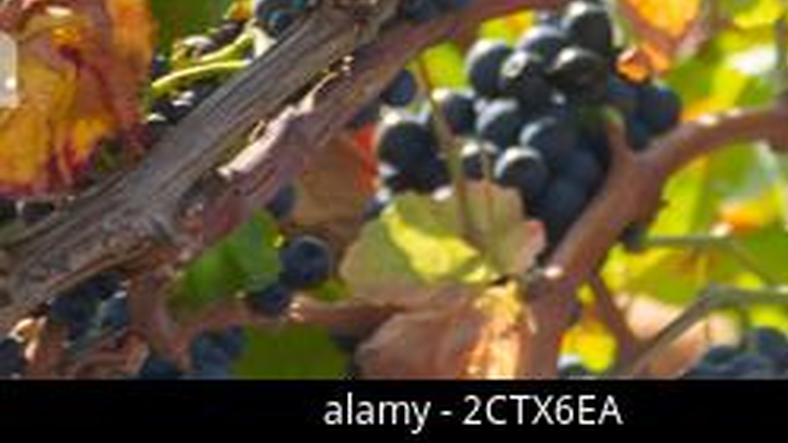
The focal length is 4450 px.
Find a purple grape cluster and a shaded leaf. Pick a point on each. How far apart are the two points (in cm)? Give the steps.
Purple grape cluster: at (530, 118), depth ≈ 156.5 cm
Shaded leaf: at (441, 245), depth ≈ 149.5 cm
Offset across the image ≈ 4.7 cm
Depth offset = 156.5 − 149.5 = 7.0 cm
Distance = √(offset across the image² + depth offset²) = √(4.7² + 7.0²) = 8.4 cm
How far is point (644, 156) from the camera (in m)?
1.557
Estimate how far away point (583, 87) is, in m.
1.578
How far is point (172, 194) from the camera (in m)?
1.288
